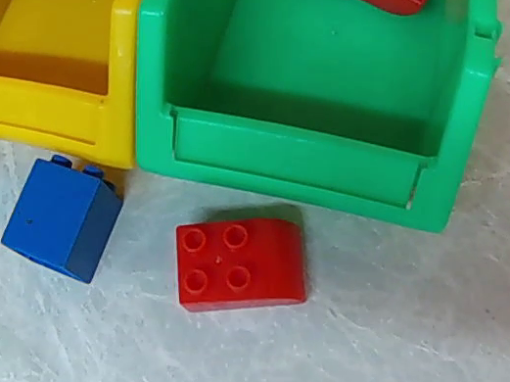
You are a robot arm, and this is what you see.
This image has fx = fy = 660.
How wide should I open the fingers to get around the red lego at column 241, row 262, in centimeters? 3.3cm.
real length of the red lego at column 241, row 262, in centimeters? 4.9cm.
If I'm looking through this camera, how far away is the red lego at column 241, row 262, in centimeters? 25.1cm.
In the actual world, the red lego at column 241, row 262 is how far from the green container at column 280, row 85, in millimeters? 84mm.
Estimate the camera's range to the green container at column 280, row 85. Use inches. 11.3in.
